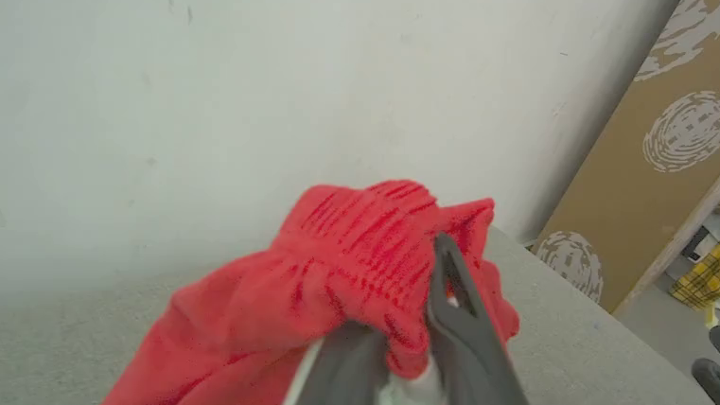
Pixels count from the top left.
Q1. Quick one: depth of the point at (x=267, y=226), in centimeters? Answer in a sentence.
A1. In camera coordinates, the point at (x=267, y=226) has a depth of 61.0 cm.

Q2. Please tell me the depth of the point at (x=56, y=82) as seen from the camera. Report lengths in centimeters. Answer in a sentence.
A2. Along the camera's viewing axis, the point at (x=56, y=82) is 40.5 cm out.

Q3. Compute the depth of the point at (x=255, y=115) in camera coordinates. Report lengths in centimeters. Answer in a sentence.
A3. The camera sees the point at (x=255, y=115) at a depth of 51.4 cm.

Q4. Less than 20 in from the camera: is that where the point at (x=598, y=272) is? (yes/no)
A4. no

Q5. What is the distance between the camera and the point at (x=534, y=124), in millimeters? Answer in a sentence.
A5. The point at (x=534, y=124) lies at roughly 815 mm from the camera.

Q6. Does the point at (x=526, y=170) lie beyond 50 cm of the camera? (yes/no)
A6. yes

